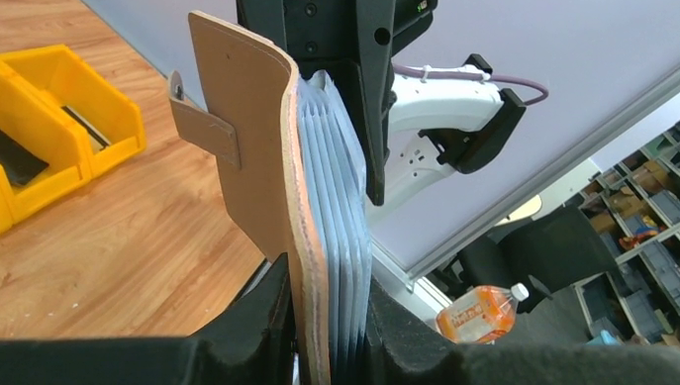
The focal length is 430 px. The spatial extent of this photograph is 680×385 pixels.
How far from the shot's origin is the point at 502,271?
2.55m

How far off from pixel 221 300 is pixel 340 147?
21.58 inches

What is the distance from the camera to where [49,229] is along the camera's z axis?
1.655 ft

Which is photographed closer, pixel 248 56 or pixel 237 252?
pixel 248 56

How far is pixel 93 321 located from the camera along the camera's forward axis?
470 millimetres

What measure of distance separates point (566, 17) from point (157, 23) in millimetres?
791

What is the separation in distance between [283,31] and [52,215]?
1.552ft

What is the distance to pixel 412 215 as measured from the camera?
940mm

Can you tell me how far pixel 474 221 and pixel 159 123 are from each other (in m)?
0.65

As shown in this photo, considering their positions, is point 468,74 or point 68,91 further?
point 68,91

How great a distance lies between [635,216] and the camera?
4978mm

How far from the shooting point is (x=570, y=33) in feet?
2.39

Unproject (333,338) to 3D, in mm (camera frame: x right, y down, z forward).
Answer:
(-2, 33, 95)

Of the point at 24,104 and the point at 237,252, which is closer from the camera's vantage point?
the point at 24,104

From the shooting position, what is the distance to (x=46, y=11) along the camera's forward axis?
75.7cm

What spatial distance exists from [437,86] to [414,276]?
0.65 metres

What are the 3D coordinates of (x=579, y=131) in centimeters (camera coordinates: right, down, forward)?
(43.6, -11.1, 78.8)

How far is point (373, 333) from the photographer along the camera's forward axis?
0.272 feet

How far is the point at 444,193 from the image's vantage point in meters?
0.90

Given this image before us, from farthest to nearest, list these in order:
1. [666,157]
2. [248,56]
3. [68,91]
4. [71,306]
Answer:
[666,157]
[68,91]
[71,306]
[248,56]

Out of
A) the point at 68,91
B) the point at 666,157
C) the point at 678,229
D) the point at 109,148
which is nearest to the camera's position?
the point at 109,148

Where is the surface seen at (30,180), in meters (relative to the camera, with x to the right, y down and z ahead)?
(-0.386, -0.015, 0.519)

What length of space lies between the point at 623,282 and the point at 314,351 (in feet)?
17.40
